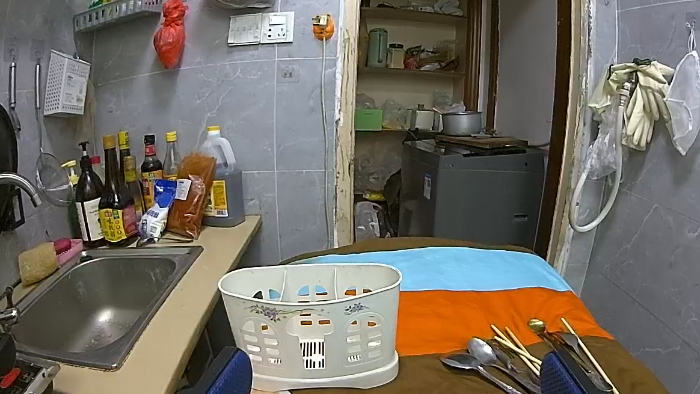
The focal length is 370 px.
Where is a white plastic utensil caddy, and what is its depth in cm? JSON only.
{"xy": [310, 323], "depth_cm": 34.4}
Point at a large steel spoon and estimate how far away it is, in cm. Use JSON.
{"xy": [463, 361], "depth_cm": 42.5}
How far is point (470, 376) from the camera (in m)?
0.411
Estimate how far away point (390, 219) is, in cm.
205.2
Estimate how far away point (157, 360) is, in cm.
39.0
